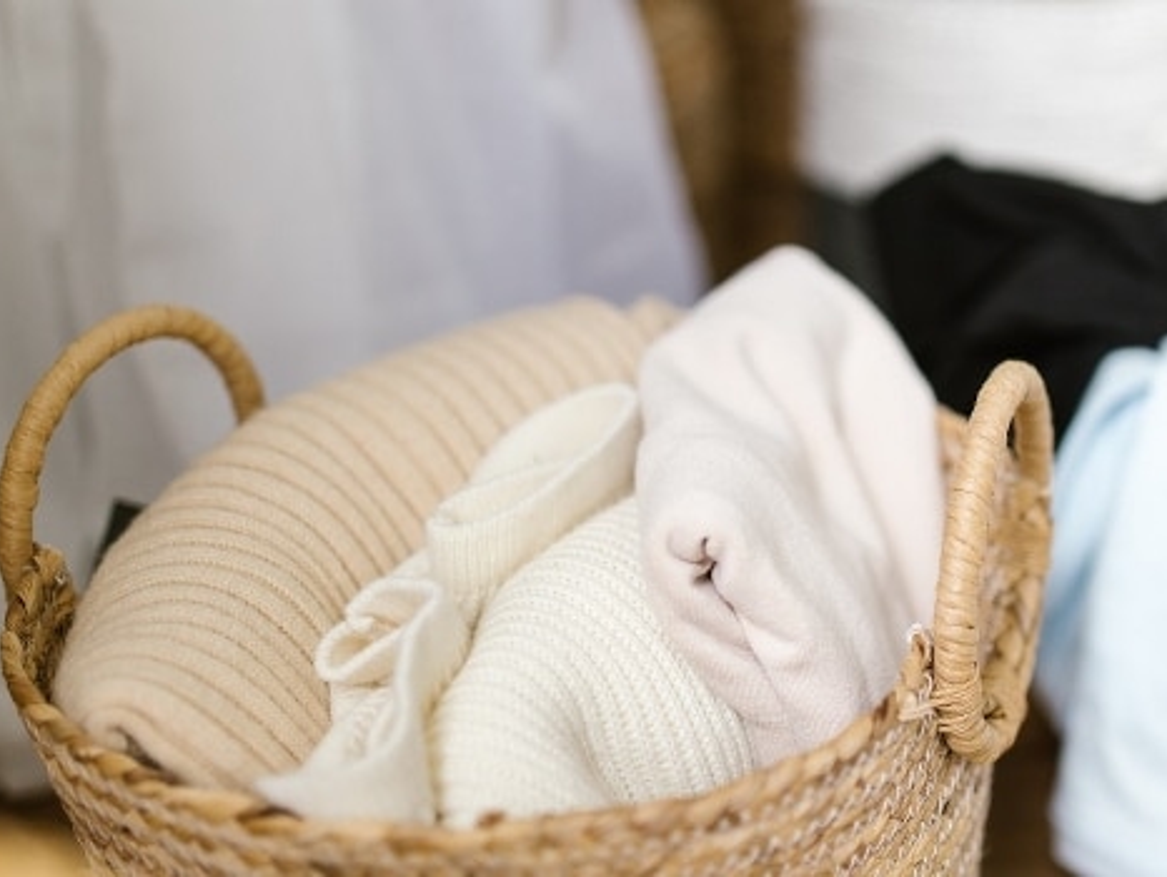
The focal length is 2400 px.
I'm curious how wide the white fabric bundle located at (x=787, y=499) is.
Around 4.6 inches.

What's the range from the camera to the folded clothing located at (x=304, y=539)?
Around 35.5 inches.

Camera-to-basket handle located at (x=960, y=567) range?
Around 32.8 inches.

